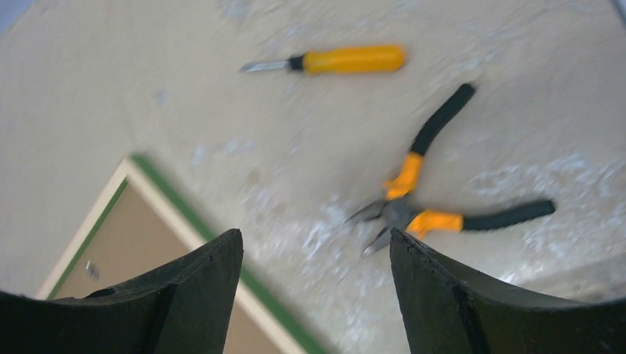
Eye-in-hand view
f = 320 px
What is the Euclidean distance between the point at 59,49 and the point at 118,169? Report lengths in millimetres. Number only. 168
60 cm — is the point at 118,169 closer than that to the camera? Yes
